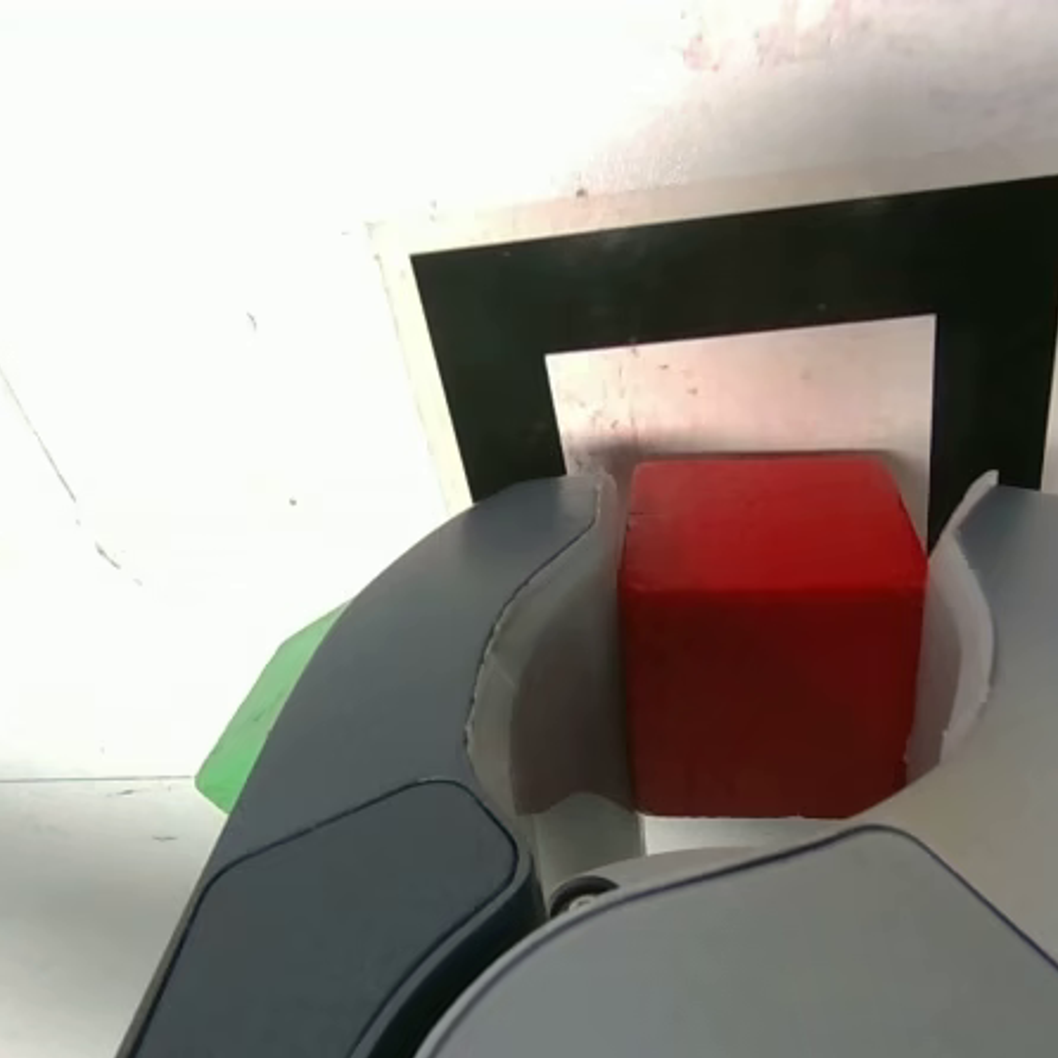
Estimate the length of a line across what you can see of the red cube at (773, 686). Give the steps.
Actual span ≈ 5.5 cm
Opposite edges: (773, 459), (773, 814)
Span in the image = 814 − 459 = 355 px
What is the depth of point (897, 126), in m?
0.127
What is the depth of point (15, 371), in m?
0.162
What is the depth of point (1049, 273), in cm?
13.6
